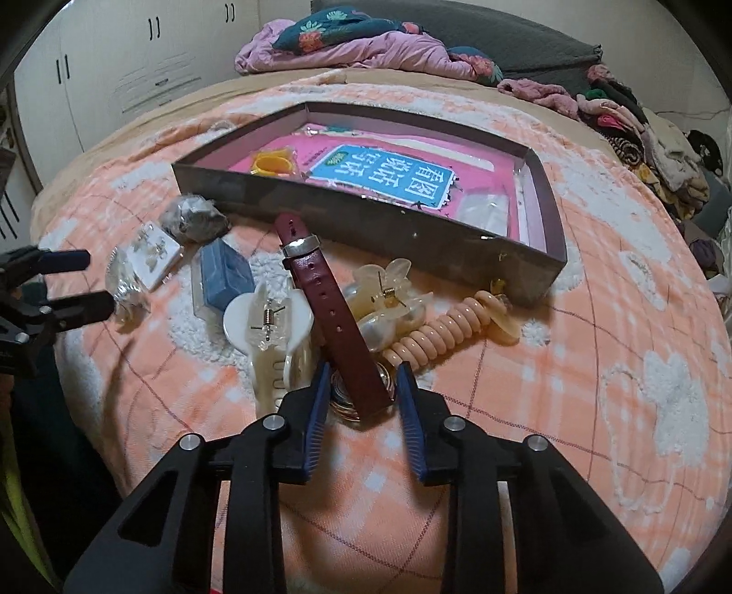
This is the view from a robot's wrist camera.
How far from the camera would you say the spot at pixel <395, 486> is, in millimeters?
Roughly 98 mm from the viewpoint.
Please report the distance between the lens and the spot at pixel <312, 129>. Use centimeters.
32 cm.
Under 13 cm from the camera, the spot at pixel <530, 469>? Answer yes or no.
Yes
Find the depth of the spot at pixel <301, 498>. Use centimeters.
I'd estimate 9 cm.
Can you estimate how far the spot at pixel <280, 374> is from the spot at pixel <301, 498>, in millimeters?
Around 55 mm, point to point.
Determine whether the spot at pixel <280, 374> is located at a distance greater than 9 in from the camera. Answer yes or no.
No
